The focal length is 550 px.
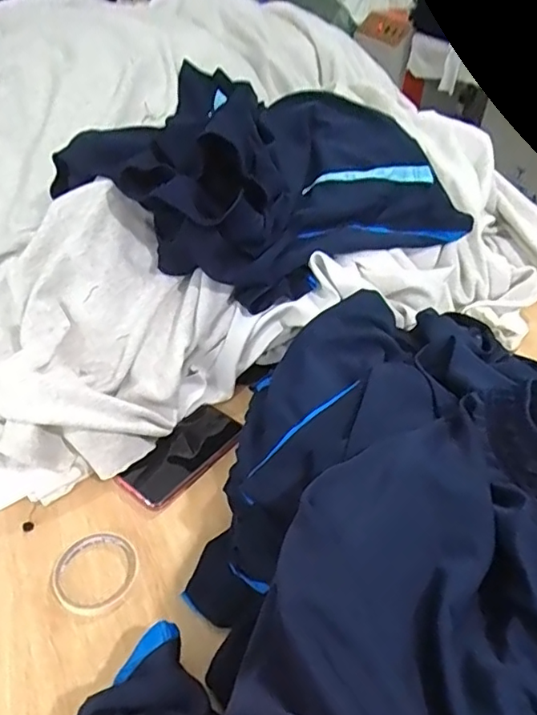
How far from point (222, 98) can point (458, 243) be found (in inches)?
19.23

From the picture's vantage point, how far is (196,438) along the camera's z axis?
2.597ft

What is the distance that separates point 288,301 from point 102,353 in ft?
0.824

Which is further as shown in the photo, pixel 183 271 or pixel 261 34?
pixel 261 34

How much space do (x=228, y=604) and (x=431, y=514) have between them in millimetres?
249

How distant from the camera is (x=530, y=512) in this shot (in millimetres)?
398

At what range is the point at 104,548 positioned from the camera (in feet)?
2.007

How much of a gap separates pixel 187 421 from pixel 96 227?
0.277 metres

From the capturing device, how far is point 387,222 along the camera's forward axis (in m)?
0.808

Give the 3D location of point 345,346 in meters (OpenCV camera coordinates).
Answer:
(0.082, -0.012, 0.594)

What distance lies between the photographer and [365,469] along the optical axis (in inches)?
17.52

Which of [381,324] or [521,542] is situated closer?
[521,542]

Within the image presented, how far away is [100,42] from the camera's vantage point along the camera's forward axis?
86.8 cm

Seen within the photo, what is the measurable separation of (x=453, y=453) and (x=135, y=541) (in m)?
0.361

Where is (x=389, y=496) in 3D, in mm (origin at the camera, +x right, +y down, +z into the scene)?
(91, 105, 415)

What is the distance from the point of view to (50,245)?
69.1 cm

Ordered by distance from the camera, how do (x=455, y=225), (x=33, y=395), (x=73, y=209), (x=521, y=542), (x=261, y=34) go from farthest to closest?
(x=261, y=34)
(x=455, y=225)
(x=73, y=209)
(x=33, y=395)
(x=521, y=542)

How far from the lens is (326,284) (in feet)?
2.471

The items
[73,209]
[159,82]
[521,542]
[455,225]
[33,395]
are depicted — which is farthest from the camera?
[159,82]

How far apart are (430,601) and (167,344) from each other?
17.80 inches

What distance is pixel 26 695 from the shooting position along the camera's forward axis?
0.509 metres

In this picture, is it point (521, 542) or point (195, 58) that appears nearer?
point (521, 542)

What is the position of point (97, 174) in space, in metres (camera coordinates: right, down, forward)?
(-0.227, -0.243, 0.732)
